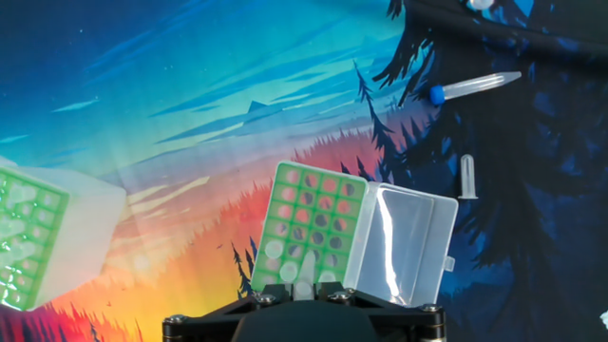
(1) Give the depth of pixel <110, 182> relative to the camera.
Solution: The picture puts pixel <110, 182> at a depth of 21.7 inches.
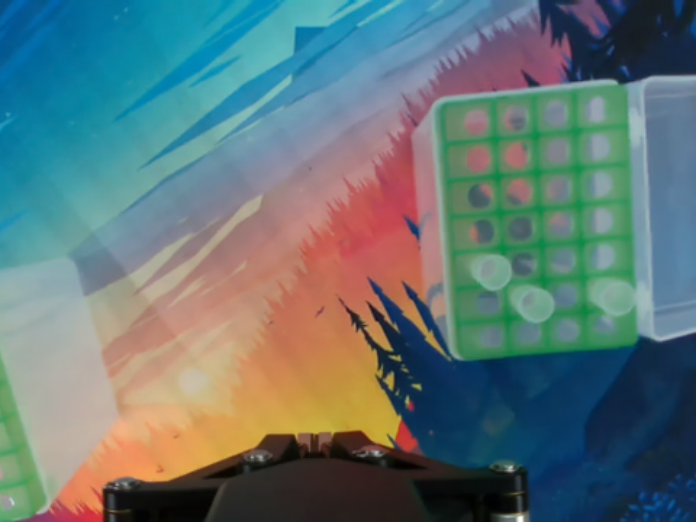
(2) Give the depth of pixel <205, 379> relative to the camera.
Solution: The picture puts pixel <205, 379> at a depth of 17.9 inches.
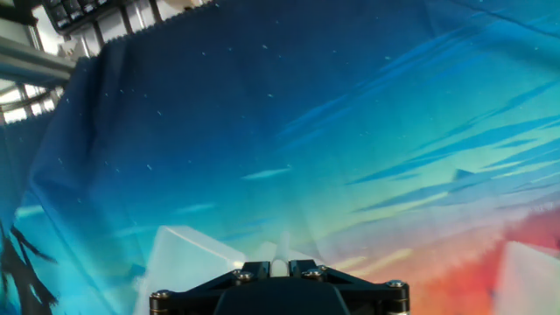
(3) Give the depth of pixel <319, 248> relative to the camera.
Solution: The picture puts pixel <319, 248> at a depth of 19.0 inches.
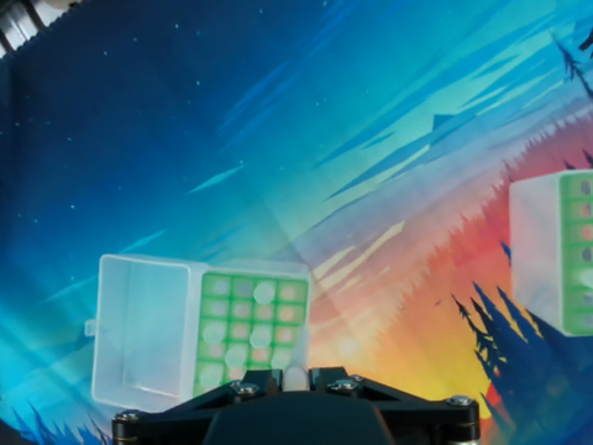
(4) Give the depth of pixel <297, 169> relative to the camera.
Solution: The picture puts pixel <297, 169> at a depth of 22.2 inches.
